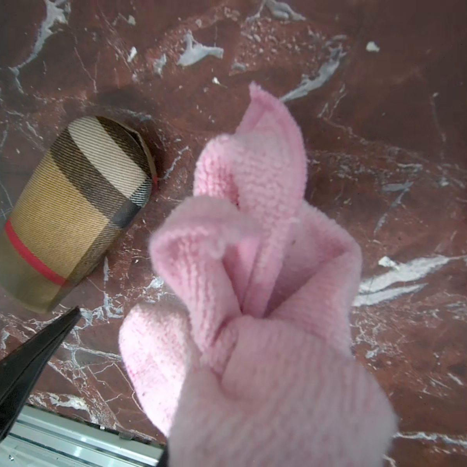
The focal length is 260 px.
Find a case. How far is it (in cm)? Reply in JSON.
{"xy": [72, 210], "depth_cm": 14.9}
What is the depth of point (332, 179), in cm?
14.2
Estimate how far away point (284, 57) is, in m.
0.131
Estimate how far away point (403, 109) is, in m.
0.124
